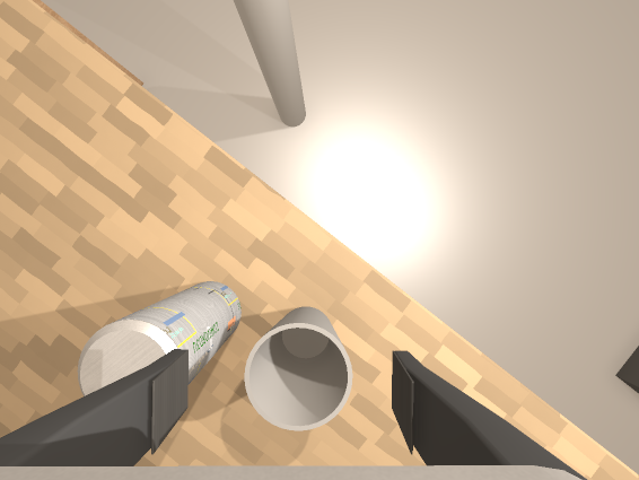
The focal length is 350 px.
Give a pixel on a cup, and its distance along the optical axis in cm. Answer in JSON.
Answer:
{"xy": [299, 372], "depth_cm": 28.5}

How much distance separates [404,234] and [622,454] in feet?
3.510

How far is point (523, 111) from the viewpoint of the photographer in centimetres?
117.1

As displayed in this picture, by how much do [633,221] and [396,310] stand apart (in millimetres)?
1342

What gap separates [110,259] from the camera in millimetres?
311

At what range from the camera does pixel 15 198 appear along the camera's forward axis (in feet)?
1.016

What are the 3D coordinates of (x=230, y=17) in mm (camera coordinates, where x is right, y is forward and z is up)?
(-300, 1172, 756)

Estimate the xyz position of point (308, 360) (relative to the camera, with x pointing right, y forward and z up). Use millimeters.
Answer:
(-9, 303, -103)

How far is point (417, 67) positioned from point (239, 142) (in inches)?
25.87

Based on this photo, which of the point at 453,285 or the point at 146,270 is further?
the point at 453,285

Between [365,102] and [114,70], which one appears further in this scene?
[365,102]

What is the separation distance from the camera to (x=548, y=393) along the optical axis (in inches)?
47.48

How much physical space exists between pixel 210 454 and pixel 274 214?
21.9 cm

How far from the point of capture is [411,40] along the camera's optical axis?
3.828ft

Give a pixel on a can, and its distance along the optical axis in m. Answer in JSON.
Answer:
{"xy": [160, 333], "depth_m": 0.179}

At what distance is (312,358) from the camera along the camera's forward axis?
0.305m

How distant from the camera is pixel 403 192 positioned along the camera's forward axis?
1.187 metres

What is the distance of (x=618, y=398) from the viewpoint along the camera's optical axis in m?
1.203
